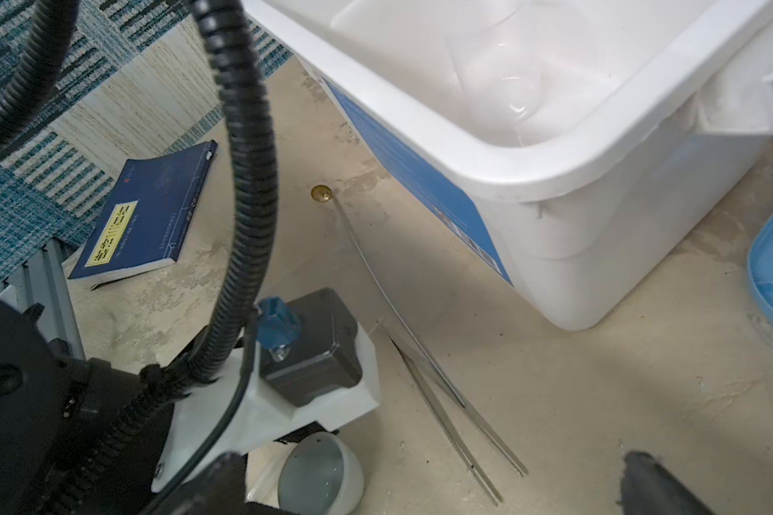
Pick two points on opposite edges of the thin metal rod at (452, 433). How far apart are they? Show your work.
Actual size ≈ 12.0 cm
Endpoints: (390, 338), (498, 503)
Size in the image = √((498 - 390)² + (503 - 338)²) = 197 px
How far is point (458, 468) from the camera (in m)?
0.25
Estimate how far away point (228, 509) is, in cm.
8.8
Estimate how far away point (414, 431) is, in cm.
26.8
